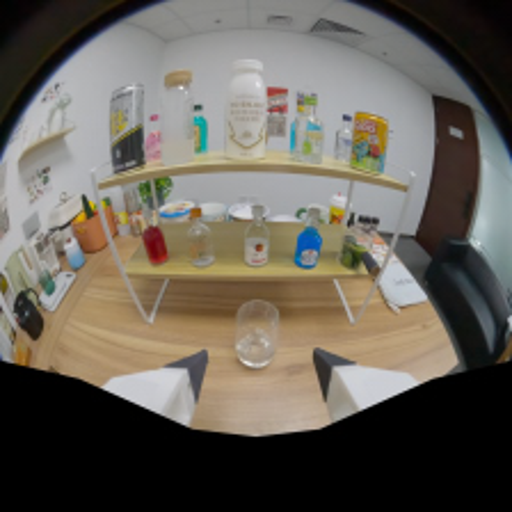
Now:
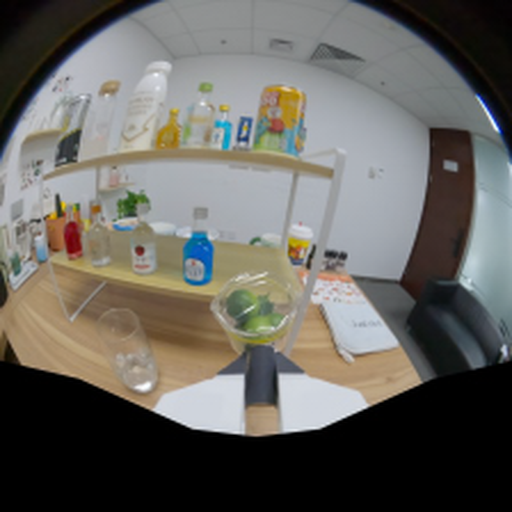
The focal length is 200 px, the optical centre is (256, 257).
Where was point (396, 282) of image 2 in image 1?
[411, 237]
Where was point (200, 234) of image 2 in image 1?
[313, 229]
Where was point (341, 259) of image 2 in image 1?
[374, 224]
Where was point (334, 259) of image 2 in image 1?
[369, 224]
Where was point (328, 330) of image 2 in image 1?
[378, 288]
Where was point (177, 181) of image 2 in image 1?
hidden
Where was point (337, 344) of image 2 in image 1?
[386, 299]
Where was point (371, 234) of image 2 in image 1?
[386, 192]
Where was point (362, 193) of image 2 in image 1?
hidden
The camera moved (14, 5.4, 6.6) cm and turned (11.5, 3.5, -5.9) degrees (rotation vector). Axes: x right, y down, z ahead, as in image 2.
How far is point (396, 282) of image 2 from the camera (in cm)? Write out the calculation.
Same point in image 1: (411, 237)
Lens distortion: too large to triangulate
Depth ≈ 245.3 cm
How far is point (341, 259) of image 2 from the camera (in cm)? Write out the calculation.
Same point in image 1: (374, 224)
Lens distortion: too large to triangulate
Depth ≈ 72.4 cm
